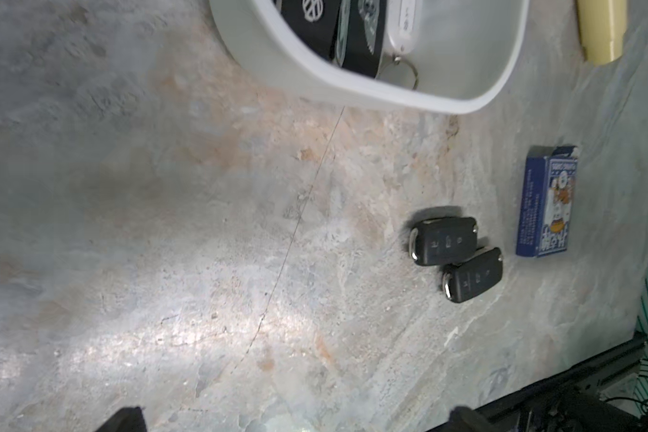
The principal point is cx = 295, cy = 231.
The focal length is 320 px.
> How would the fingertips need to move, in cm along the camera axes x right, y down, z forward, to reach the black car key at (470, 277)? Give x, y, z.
[14.8, -2.1, 16.9]
